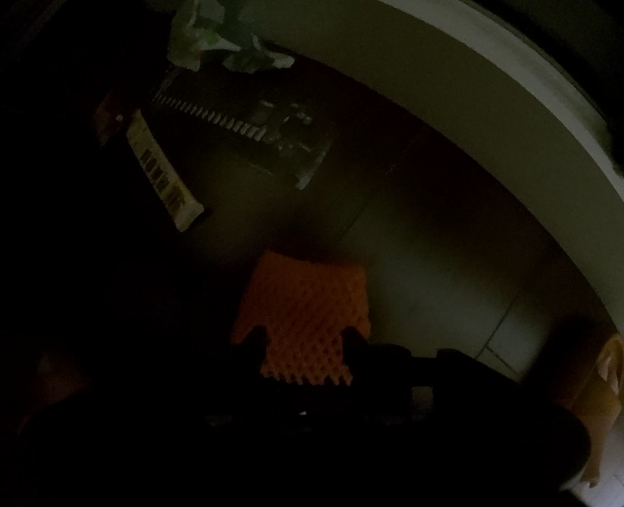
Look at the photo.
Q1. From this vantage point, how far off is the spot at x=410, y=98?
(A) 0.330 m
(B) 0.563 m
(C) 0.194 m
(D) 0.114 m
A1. (C) 0.194 m

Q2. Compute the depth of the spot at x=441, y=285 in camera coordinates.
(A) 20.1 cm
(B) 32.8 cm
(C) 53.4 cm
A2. (A) 20.1 cm

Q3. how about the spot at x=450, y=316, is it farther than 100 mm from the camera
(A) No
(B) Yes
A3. (B) Yes

